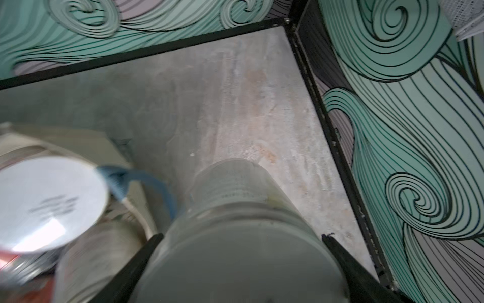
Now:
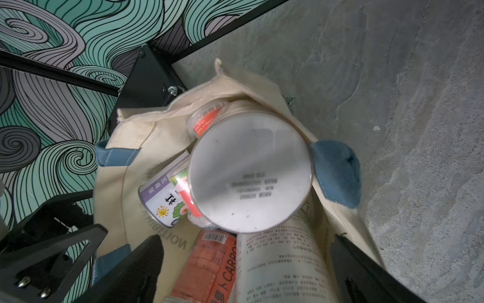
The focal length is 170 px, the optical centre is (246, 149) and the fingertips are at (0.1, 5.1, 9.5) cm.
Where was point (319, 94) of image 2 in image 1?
[152, 135]
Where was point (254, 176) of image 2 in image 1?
[54, 199]
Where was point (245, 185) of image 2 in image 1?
[44, 209]
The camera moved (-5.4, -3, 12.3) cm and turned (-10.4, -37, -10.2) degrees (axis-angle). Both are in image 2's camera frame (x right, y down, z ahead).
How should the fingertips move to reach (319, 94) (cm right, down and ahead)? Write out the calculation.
Same point in image 1: (152, 135)
Lens distortion: small
With the camera's turn undone = (152, 135) rotated by (10.4, 37, 10.2) degrees = (275, 100)
Parallax in x = 275 - 319 = -44 px
Pixels from centre = 275 - 246 = 29 px
Depth = (focal length * move right - pixels from centre * move ahead) / parallax = (170 * (-5.4) - 29 * 12.3) / (-44) = (-918 - 356.7) / (-44) = -1274.7 / (-44) = 29.0 cm
Right of the camera ≈ 12.5 cm
Down from the camera ≈ -8.8 cm
Offset = (right, down, depth) - fingertips = (12.5, -8.8, 29.0) - (0.1, 5.1, 9.5) = (12.4, -13.9, 19.5) cm
Is that point where the fingertips would close? no
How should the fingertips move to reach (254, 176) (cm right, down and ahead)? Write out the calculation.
Same point in image 1: (54, 199)
Lens distortion: small
With the camera's turn undone = (54, 199) rotated by (10.4, 37, 10.2) degrees = (211, 140)
Parallax in x = 211 - 254 = -43 px
Pixels from centre = 211 - 246 = -35 px
Depth = (focal length * move right - pixels from centre * move ahead) / parallax = (170 * (-5.4) - (-35) * 12.3) / (-43) = (-918 - (-430.5)) / (-43) = -487.5 / (-43) = 11.3 cm
Right of the camera ≈ 0.6 cm
Down from the camera ≈ 1.6 cm
Offset = (right, down, depth) - fingertips = (0.6, 1.6, 11.3) - (0.1, 5.1, 9.5) = (0.5, -3.5, 1.8) cm
Is that point where the fingertips would close? no
